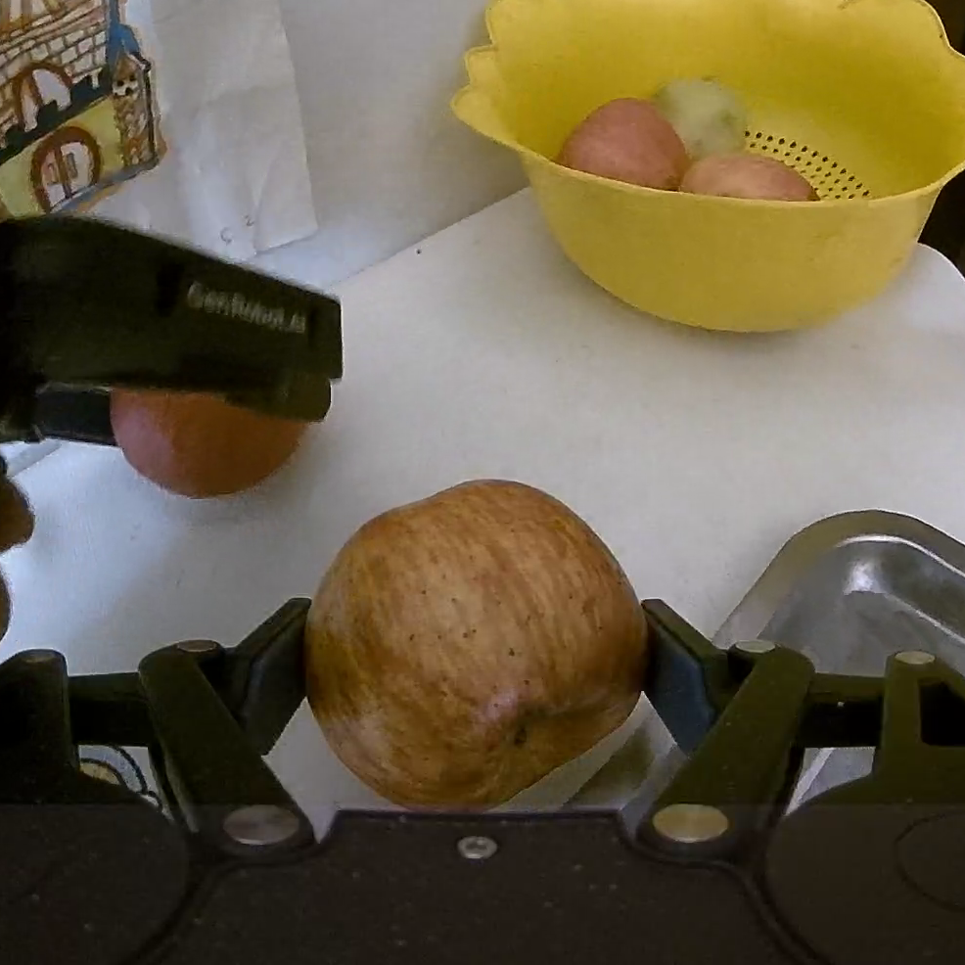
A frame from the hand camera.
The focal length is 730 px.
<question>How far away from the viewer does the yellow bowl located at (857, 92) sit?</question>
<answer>approx. 28.1 centimetres</answer>
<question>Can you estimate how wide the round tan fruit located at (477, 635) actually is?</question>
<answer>approx. 5.4 centimetres</answer>
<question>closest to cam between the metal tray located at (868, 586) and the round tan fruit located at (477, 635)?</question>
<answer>the round tan fruit</answer>
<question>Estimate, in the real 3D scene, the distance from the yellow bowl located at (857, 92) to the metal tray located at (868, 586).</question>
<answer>approx. 23.3 centimetres</answer>
